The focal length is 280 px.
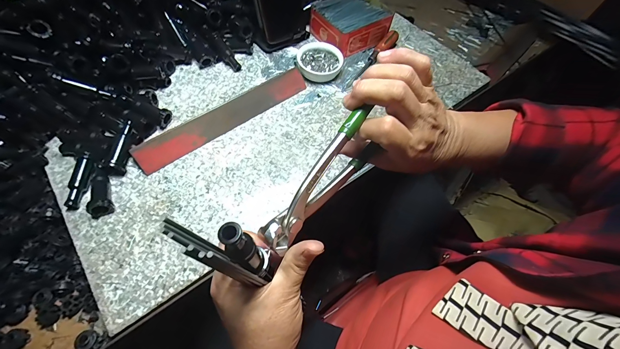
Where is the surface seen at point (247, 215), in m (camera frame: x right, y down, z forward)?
(-0.075, 0.049, 0.340)

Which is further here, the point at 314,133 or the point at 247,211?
the point at 314,133

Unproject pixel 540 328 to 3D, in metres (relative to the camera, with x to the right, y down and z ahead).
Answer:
(0.149, 0.100, 0.183)

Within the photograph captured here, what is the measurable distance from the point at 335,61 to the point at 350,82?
42 mm

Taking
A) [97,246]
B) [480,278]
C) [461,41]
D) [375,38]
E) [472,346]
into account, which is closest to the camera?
[472,346]

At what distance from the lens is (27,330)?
0.287 m

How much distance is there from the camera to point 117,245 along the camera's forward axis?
1.025 feet

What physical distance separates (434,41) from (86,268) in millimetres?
636

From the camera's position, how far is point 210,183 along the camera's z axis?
1.177 feet

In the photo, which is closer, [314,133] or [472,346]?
[472,346]

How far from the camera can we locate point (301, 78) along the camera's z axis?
451 millimetres

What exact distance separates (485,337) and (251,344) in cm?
17.5

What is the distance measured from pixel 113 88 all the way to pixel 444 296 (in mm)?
475

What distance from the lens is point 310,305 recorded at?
3.250 feet

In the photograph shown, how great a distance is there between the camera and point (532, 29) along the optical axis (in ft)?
1.947

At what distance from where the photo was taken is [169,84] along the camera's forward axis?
43.7 cm

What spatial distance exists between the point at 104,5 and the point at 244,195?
350 mm

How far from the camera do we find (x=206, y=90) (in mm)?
439

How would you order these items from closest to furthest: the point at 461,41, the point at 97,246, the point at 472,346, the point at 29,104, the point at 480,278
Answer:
1. the point at 472,346
2. the point at 480,278
3. the point at 97,246
4. the point at 29,104
5. the point at 461,41

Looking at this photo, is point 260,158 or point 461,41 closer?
point 260,158

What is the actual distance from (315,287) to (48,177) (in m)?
0.858

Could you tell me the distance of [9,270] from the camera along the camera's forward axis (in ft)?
0.975

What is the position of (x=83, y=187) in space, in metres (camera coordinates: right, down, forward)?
(-0.264, 0.015, 0.330)
